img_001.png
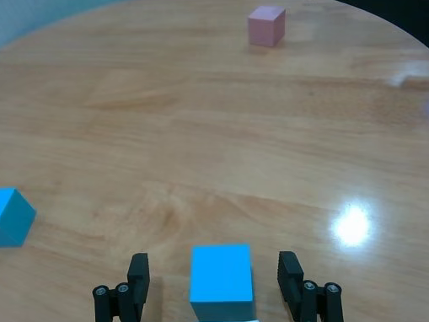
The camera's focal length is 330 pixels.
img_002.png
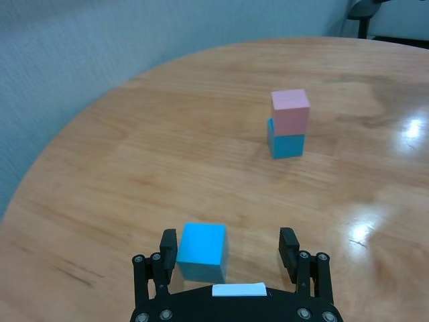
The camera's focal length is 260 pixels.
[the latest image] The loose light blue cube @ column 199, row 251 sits one hundred seventy-three millimetres from the camera.
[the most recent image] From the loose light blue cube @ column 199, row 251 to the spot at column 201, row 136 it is one hundred sixty-five millimetres.
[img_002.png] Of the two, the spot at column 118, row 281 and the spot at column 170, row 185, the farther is the spot at column 170, row 185.
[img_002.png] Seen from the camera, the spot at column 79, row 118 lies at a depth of three hundred eighty-two millimetres.
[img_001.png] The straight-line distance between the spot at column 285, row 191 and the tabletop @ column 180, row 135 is one hundred four millimetres.
